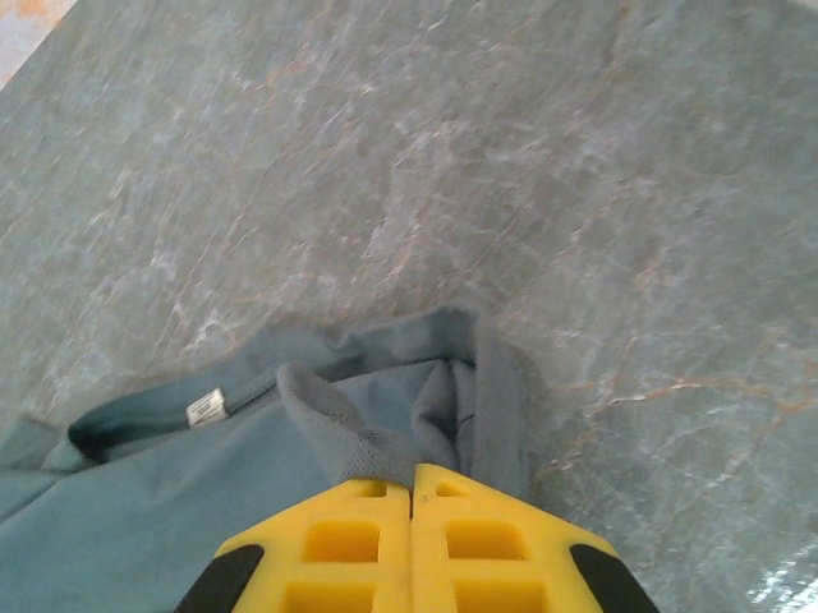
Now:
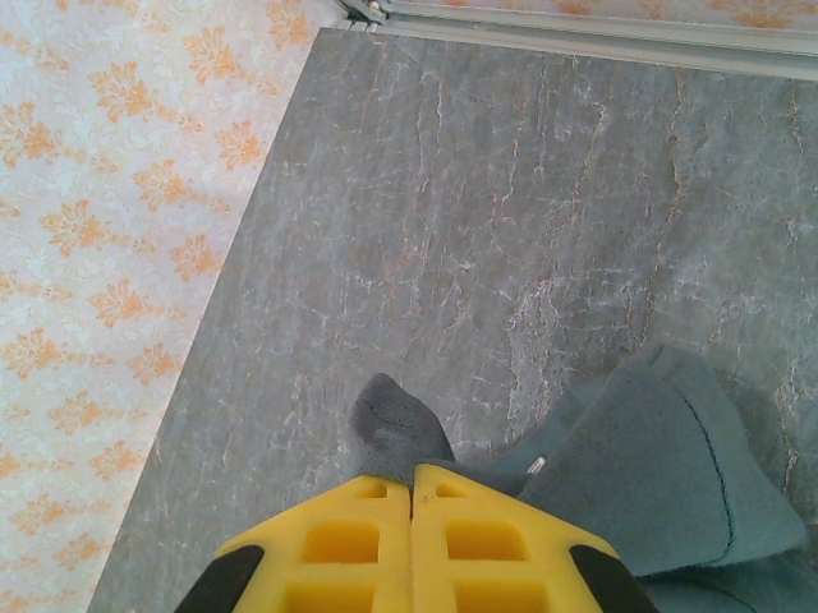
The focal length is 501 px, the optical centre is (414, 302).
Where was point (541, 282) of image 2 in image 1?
[444, 123]
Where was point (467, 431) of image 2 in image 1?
[313, 263]
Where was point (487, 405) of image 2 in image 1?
[344, 239]
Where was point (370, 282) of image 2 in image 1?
[247, 82]
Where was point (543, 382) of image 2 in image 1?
[414, 225]
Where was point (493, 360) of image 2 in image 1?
[366, 194]
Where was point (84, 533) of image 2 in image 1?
out of view
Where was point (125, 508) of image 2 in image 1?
out of view
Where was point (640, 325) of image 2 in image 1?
[533, 186]
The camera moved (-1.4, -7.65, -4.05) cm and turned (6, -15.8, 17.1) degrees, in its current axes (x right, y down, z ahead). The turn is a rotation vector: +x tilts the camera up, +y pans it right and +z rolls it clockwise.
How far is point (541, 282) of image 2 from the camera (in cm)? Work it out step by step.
Match in image 1: (444, 123)
Lens distortion: small
Without the rotation = (444, 123) rotated by (-6, 15.8, -17.1) degrees = (535, 152)
Shift in y = 152 - 282 = -130 px
Pixels from centre = 152 - 302 = -150 px
Depth = (focal length * move down - pixels from centre * move ahead) / shift = (501 * (-7.65) - (-150) * (-4.05)) / (-130) = (-3832.65 - 607.5) / (-130) = -4440.15 / (-130) = 34.2 cm
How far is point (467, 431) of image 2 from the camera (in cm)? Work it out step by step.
Match in image 1: (313, 263)
Lens distortion: small
Without the rotation = (313, 263) rotated by (-6, 15.8, -17.1) degrees = (452, 326)
Shift in y = 326 - 431 = -105 px
Pixels from centre = 326 - 302 = 24 px
Depth = (focal length * move down - pixels from centre * move ahead) / shift = (501 * (-7.65) - 24 * (-4.05)) / (-105) = (-3832.65 - (-97.2)) / (-105) = -3735.45 / (-105) = 35.6 cm
